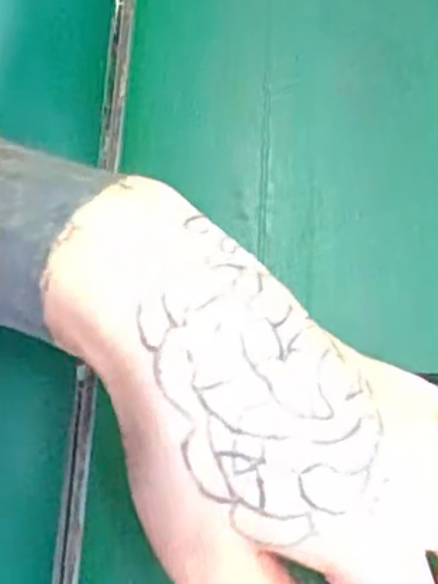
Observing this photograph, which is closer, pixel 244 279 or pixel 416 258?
pixel 244 279

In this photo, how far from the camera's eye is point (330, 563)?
0.670 ft

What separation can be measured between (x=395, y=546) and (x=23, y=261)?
0.372 ft

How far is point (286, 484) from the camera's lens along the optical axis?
0.196 meters

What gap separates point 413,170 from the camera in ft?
0.996

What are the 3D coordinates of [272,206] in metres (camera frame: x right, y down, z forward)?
(0.019, -0.031, 0.296)

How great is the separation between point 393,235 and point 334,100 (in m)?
0.055

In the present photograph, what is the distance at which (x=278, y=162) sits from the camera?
30.0 centimetres

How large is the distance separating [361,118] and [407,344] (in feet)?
0.278

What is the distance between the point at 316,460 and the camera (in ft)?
0.651

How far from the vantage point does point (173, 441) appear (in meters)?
0.193

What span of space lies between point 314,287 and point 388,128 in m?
0.067

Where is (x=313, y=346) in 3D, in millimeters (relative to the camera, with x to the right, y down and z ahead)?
(24, 14, 214)

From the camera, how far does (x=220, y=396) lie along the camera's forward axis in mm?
194

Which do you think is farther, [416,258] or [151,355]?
[416,258]

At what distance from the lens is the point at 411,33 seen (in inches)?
12.44

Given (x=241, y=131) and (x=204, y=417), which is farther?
(x=241, y=131)

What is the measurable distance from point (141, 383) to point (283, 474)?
0.039 meters

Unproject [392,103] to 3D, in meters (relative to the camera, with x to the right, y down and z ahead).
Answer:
(0.064, -0.070, 0.309)

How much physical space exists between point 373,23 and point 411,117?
4.1 cm

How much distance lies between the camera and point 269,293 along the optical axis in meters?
0.213
